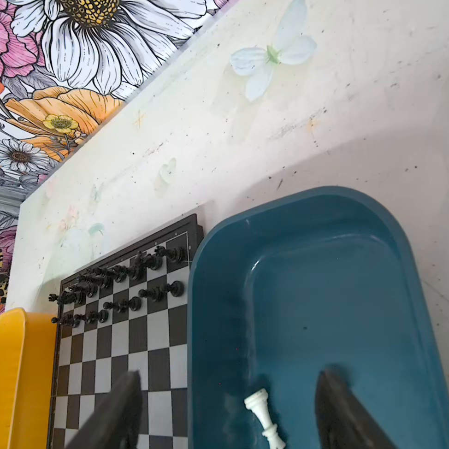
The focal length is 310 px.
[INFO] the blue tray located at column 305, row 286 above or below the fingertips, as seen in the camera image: Above.
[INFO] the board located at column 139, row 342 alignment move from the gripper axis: Left: 96 millimetres and down: 194 millimetres.
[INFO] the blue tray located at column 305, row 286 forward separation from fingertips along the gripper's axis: 140 millimetres.
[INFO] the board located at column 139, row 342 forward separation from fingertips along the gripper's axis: 192 millimetres.
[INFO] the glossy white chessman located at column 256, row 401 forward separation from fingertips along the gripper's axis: 94 millimetres.
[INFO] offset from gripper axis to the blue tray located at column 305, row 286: Right: 67 millimetres and down: 79 millimetres.
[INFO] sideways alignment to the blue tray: Right: 67 millimetres.
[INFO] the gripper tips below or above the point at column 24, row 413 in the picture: Above.
